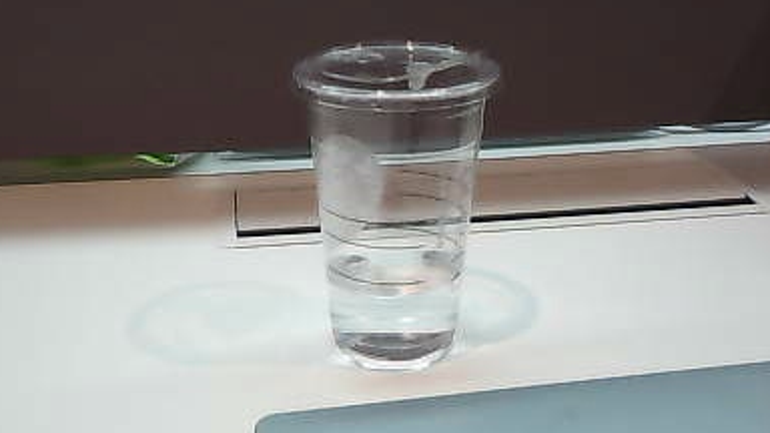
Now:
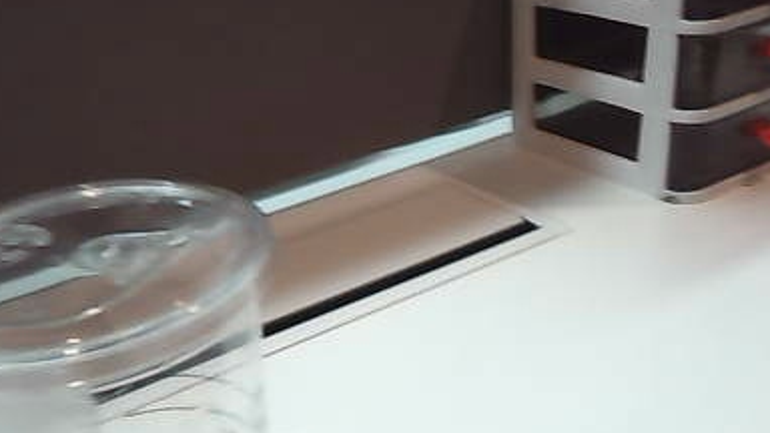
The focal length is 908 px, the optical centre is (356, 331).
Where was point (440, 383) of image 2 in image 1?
[617, 269]
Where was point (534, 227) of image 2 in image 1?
[751, 202]
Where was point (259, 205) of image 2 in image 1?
[542, 149]
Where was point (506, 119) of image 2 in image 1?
out of view
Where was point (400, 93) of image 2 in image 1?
[679, 83]
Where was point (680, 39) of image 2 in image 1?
out of view
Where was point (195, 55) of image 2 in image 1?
[522, 20]
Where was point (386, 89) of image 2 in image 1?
[667, 77]
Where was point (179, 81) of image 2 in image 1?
[505, 36]
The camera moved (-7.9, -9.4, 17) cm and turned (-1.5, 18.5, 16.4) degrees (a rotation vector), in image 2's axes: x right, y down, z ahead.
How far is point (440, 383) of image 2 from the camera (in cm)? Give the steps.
Match in image 1: (617, 269)
Lens distortion: small
Without the rotation = (617, 269) rotated by (1.5, -18.5, -16.4) degrees = (291, 220)
Disparity in y = 220 - 383 = -163 px
Pixels from centre = 220 - 331 = -111 px
Depth = (focal length × move down - pixels from centre × move ahead) / disparity = (908 × (-9.4) - (-111) × 17) / (-163) = (-8535.2 - (-1887)) / (-163) = -6648.2 / (-163) = 40.8 cm
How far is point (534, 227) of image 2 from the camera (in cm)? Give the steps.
Match in image 1: (751, 202)
Lens distortion: small
Without the rotation = (751, 202) rotated by (1.5, -18.5, -16.4) degrees = (390, 129)
Disparity in x = 390 - 534 = -144 px
Pixels from centre = 390 - 356 = 34 px
Depth = (focal length × move right - pixels from centre × move ahead) / disparity = (908 × (-7.9) - 34 × 17) / (-144) = (-7173.2 - 578) / (-144) = -7751.2 / (-144) = 53.8 cm
